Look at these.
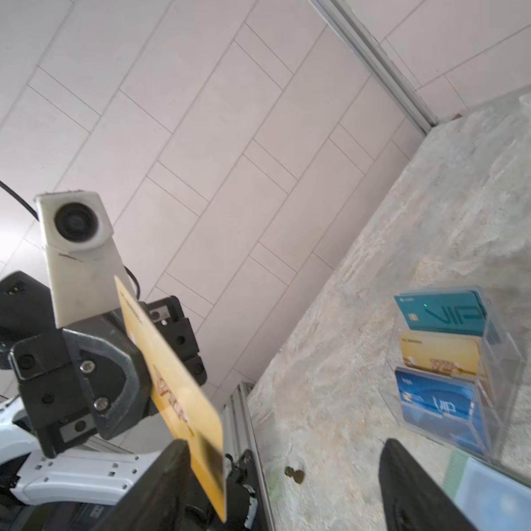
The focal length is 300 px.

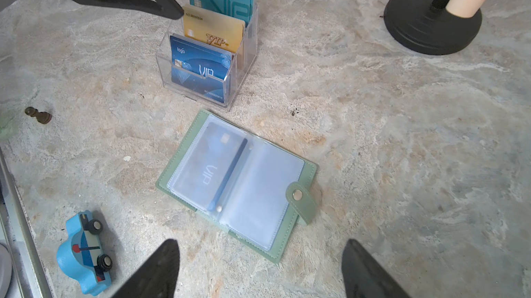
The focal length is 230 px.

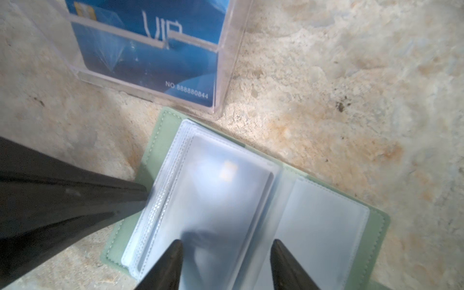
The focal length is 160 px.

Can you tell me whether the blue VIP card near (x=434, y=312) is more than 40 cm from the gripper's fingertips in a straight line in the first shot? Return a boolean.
False
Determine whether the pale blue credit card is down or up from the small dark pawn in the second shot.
Down
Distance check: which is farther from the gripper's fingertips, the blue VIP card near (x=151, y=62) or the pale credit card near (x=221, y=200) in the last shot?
The blue VIP card
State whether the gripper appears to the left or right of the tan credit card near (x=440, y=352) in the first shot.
Left
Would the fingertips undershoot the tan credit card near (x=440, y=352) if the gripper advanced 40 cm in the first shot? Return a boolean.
False
